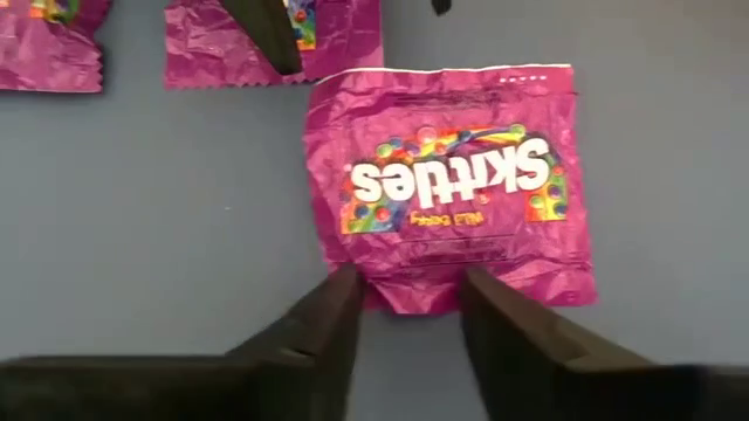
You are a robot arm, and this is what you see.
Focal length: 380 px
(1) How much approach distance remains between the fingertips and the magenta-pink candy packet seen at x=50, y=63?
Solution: Approximately 2.5 cm
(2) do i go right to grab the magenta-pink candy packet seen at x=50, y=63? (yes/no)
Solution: No
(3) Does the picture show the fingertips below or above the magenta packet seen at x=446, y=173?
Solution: Below
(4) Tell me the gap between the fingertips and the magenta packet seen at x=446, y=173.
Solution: Approximately 3.0 cm
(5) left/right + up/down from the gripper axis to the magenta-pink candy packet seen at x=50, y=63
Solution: 10.8 cm to the left / 5.7 cm up
